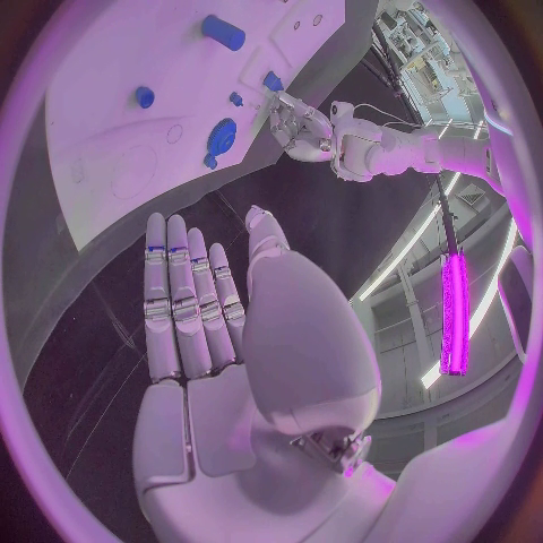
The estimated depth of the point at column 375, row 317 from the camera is 2296 millimeters.
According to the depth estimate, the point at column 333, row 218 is 1004 millimeters from the camera.
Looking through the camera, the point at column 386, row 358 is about 2036 millimeters away.
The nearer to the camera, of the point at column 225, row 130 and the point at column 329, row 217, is the point at column 225, row 130.
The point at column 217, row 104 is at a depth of 162 millimeters.
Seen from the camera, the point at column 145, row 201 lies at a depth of 179 millimeters.
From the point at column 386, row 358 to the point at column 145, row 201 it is 3224 millimeters.
